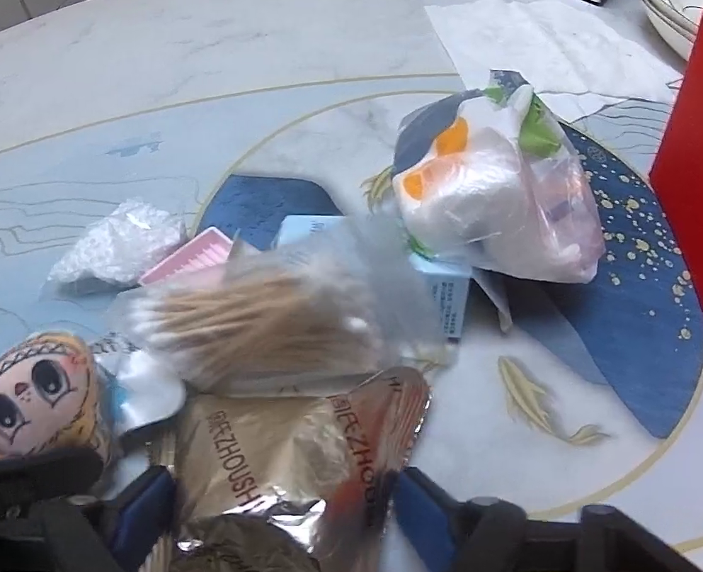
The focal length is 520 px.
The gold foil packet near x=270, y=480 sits 11.9 centimetres from the camera.
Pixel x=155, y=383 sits 16.0 centimetres from the camera.
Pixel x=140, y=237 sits 21.6 centimetres from the camera.
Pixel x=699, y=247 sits 20.9 centimetres from the camera.
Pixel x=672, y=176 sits 23.0 centimetres from the camera.
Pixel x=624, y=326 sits 20.1 centimetres from the camera.
